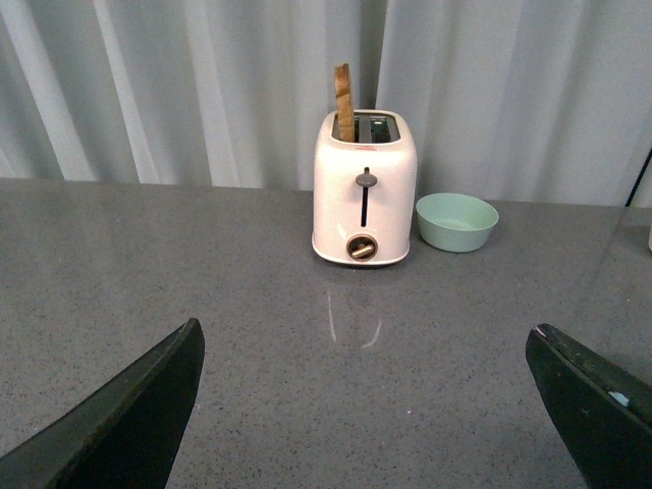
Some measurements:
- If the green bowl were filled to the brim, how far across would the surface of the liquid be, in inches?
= 5
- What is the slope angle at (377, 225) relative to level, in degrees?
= 89
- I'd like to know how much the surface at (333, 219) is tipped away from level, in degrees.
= 90
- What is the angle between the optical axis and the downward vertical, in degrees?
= 59
